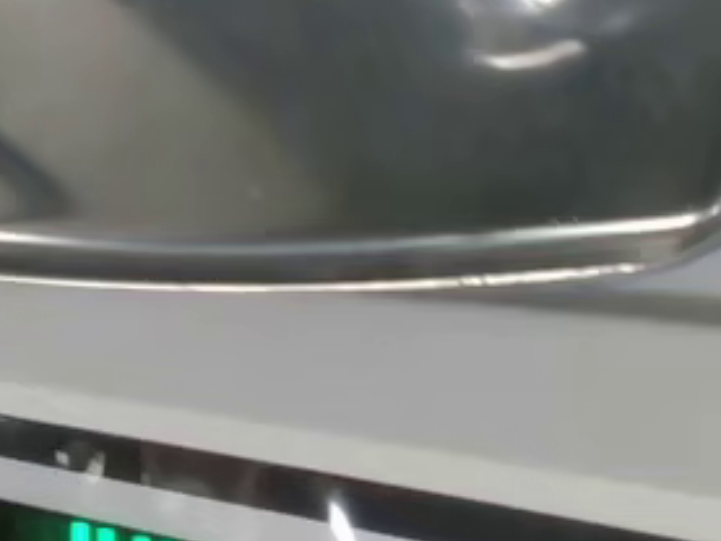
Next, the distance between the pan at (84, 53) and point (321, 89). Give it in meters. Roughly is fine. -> 0.04 m.
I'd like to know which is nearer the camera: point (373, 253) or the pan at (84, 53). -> Point (373, 253).
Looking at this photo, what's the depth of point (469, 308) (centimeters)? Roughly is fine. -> 18 cm.
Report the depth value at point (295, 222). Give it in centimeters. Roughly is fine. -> 18 cm.
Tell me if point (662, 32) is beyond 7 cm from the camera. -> Yes.
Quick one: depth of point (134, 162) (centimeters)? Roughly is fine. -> 20 cm.
